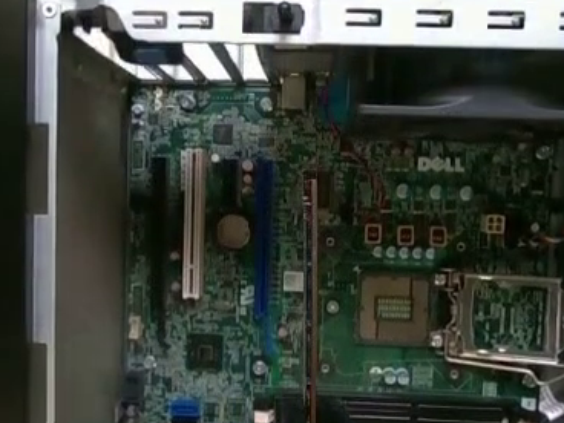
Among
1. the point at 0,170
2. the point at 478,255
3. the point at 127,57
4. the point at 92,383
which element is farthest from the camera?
the point at 478,255

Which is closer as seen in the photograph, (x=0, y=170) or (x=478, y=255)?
(x=0, y=170)

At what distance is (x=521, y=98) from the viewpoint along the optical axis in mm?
209

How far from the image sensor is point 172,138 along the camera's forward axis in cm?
35.8

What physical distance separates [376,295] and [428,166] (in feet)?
0.26

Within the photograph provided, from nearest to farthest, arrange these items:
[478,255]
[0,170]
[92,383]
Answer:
[0,170], [92,383], [478,255]

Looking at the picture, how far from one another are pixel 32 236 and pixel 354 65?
0.13 meters

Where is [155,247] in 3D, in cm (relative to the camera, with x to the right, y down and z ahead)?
(-7.5, 2.1, 35.7)

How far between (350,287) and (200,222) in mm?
95

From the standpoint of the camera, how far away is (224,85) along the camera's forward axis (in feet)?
1.16

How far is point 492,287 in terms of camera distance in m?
0.35

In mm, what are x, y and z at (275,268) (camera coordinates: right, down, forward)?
(-4, 34, 357)

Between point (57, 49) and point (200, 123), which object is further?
point (200, 123)

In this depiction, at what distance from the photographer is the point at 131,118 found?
1.185 feet

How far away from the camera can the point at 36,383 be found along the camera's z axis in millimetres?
209

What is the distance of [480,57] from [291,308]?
0.19 m

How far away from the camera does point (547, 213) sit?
34.9 cm

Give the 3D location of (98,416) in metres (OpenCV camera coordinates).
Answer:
(-0.100, 0.112, 0.324)

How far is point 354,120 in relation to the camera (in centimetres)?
23.5

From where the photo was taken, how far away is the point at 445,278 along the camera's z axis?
1.148 feet

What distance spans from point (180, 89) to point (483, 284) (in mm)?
209

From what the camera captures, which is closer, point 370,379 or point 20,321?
point 20,321

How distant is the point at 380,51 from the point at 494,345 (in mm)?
209
